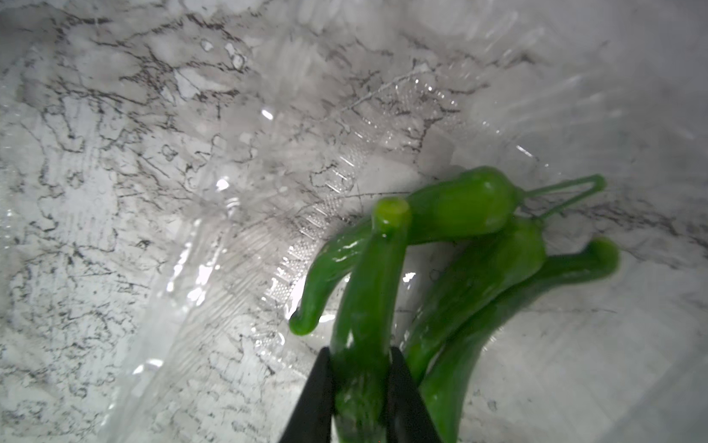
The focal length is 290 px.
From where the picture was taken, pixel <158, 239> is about 0.144 meters away.
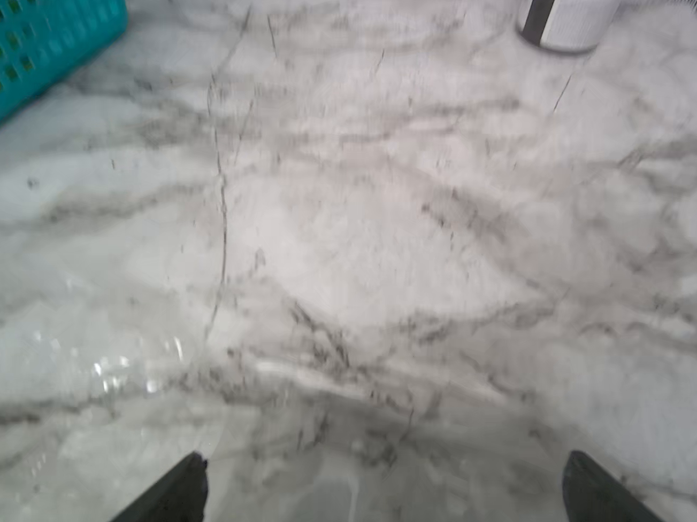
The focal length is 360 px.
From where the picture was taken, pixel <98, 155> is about 0.221 meters away.
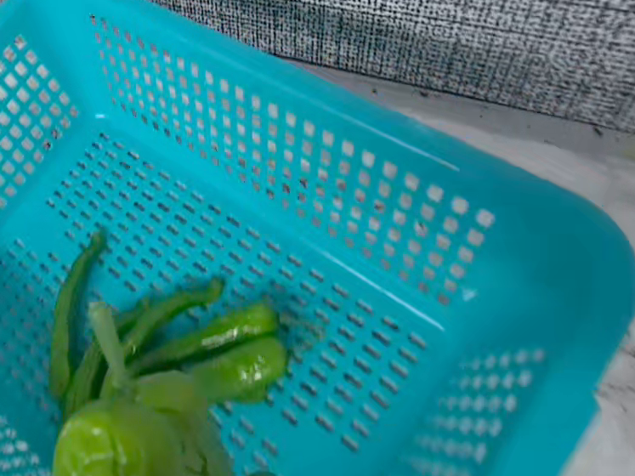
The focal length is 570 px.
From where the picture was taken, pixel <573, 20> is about 0.355 meters away.
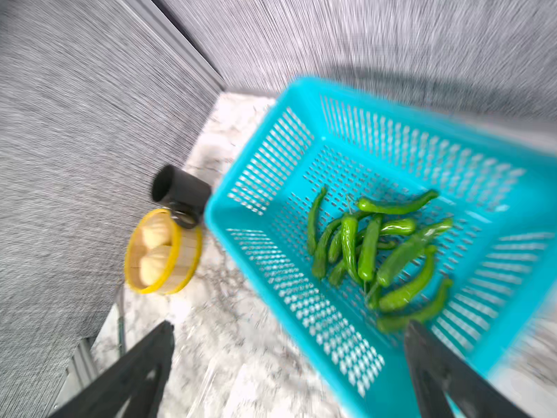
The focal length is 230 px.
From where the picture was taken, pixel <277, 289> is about 0.290 meters away.
